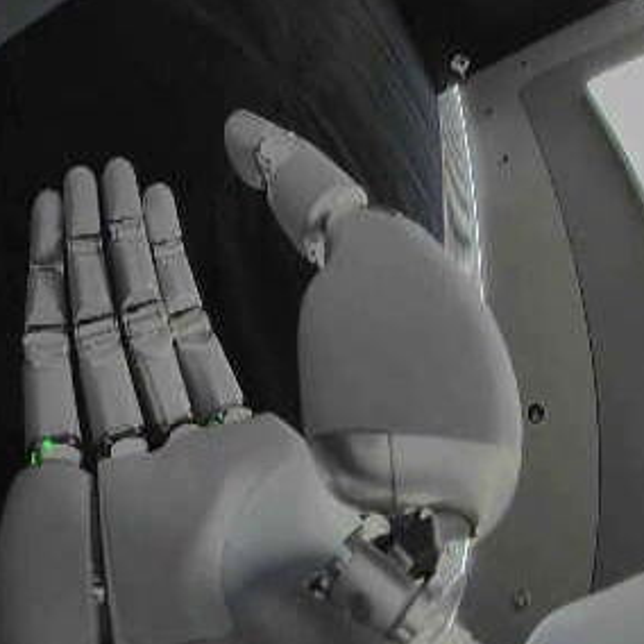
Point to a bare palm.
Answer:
[171, 540]

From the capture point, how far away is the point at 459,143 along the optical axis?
247.0 cm

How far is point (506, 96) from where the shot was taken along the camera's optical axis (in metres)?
2.216

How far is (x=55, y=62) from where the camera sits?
12.91 inches

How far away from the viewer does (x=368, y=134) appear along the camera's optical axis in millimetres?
1341

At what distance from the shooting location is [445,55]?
245.1cm

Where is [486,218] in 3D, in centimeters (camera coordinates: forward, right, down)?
(222.0, 131.7, -57.8)

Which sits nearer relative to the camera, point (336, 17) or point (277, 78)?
point (277, 78)

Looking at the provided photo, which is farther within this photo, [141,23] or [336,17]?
[336,17]

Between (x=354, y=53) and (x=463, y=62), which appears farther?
(x=463, y=62)

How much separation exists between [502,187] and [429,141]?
0.656m

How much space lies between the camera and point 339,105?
113.0 cm

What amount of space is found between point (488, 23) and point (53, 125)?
3286 mm

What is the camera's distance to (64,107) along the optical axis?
0.359 meters

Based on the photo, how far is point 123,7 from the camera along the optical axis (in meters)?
0.419

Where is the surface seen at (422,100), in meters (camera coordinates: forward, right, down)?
(2.228, 0.907, -1.402)

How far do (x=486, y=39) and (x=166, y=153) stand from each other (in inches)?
124.22

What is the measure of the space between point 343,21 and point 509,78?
2009mm
